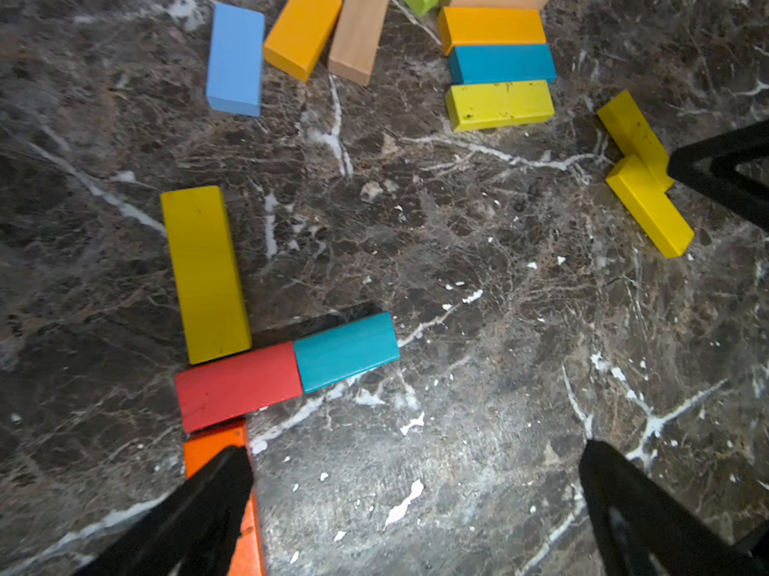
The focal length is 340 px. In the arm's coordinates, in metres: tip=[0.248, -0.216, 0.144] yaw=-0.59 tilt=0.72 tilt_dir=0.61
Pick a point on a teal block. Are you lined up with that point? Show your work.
Teal block: at (343, 352)
Spot straight below the gripper: (348, 389)
Offset right in the image ≈ -0.006 m
Offset up in the image ≈ 0.022 m
Image right, in the arm's axes = (cos(yaw), sin(yaw)) = (cos(-0.59), sin(-0.59)) = (0.831, -0.556)
Image up, in the arm's axes = (-sin(yaw), cos(yaw)) = (0.556, 0.831)
Move = offset right · image right + offset up · image up = -0.006 · (0.831, -0.556) + 0.022 · (0.556, 0.831) = (0.007, 0.022) m
Target = tip + move = (0.248, -0.216) + (0.007, 0.022) = (0.255, -0.194) m
Distance to move = √(0.007² + 0.022²) = 0.023 m
Lined up (within 0.02 m)? 0.023 ≥ 0.02, so no
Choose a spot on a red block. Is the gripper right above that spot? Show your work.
Red block: at (228, 388)
Spot straight below the gripper: (348, 389)
Offset right in the image ≈ -0.067 m
Offset up in the image ≈ 0.005 m
Image right, in the arm's axes = (cos(yaw), sin(yaw)) = (cos(-0.59), sin(-0.59)) = (0.831, -0.556)
Image up, in the arm's axes = (-sin(yaw), cos(yaw)) = (0.556, 0.831)
Move = offset right · image right + offset up · image up = -0.067 · (0.831, -0.556) + 0.005 · (0.556, 0.831) = (-0.053, 0.041) m
Target = tip + move = (0.248, -0.216) + (-0.053, 0.041) = (0.195, -0.175) m
Distance to move = √((-0.053)² + 0.041²) = 0.067 m
Lined up (within 0.02 m)? 0.067 ≥ 0.02, so no
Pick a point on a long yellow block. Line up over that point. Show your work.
Long yellow block: at (634, 183)
Spot straight below the gripper: (348, 389)
Offset right in the image ≈ 0.240 m
Offset up in the image ≈ 0.152 m
Image right, in the arm's axes = (cos(yaw), sin(yaw)) = (cos(-0.59), sin(-0.59)) = (0.831, -0.556)
Image up, in the arm's axes = (-sin(yaw), cos(yaw)) = (0.556, 0.831)
Move = offset right · image right + offset up · image up = 0.240 · (0.831, -0.556) + 0.152 · (0.556, 0.831) = (0.284, -0.007) m
Target = tip + move = (0.248, -0.216) + (0.284, -0.007) = (0.532, -0.223) m
Distance to move = √(0.284² + (-0.007)²) = 0.284 m
Lined up before the move (within 0.02 m)? 0.284 ≥ 0.02, so no
